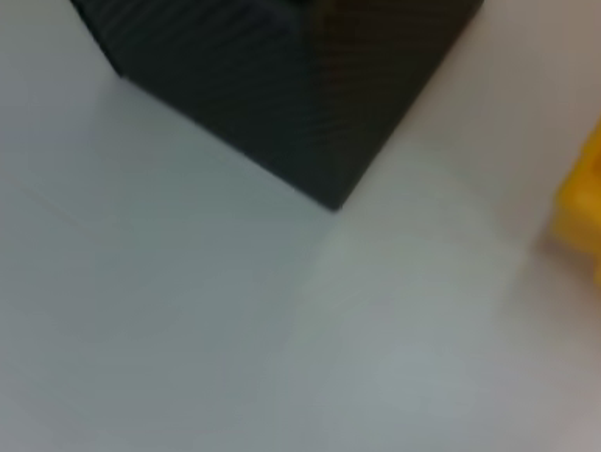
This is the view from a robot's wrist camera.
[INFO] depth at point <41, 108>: 251 millimetres
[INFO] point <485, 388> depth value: 224 millimetres
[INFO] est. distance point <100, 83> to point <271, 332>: 82 millimetres
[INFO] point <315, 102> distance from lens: 169 millimetres
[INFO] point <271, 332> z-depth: 231 millimetres
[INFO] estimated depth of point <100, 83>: 252 millimetres
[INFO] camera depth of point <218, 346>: 231 millimetres
